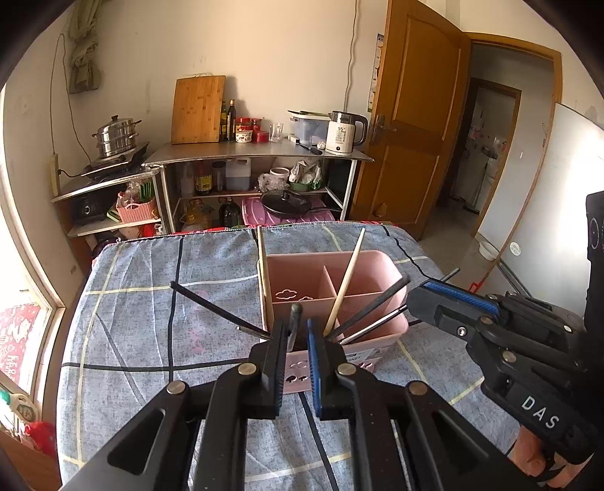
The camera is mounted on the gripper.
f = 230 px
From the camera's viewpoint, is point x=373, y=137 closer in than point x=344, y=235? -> Nope.
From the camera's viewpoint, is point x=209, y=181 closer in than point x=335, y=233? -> Nope.
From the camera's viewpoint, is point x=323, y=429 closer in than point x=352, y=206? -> Yep.
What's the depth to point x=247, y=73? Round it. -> 41 inches, roughly.
